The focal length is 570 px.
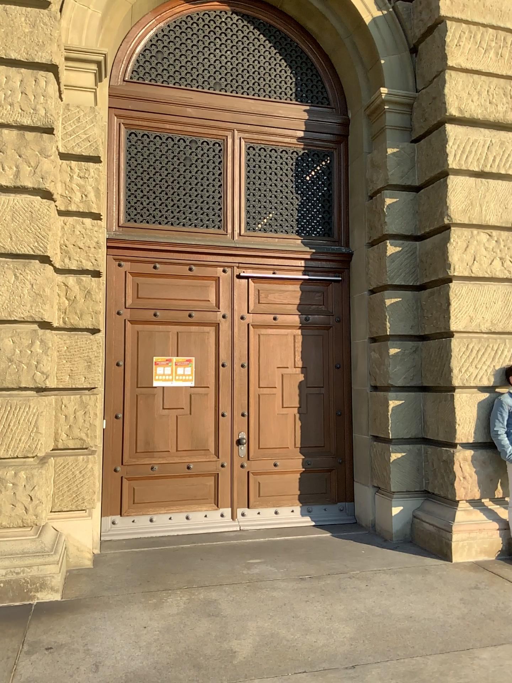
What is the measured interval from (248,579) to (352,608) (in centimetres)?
91

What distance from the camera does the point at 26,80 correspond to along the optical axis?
4.53 metres

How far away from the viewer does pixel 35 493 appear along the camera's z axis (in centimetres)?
435

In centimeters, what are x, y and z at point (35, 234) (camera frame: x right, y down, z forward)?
(-175, -79, 449)

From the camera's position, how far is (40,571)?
4.01 metres

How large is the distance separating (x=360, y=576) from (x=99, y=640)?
6.80 ft

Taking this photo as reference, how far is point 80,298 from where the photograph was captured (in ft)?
16.3

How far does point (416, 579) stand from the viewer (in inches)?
173

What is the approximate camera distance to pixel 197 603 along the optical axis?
3902 millimetres

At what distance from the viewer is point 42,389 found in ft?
14.7

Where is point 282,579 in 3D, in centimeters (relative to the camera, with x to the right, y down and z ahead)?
(21, 190, 438)

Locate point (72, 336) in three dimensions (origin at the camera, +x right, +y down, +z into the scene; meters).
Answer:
(-1.57, 0.02, 4.87)

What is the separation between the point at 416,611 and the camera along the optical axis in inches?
148

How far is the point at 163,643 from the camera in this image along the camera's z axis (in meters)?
3.31
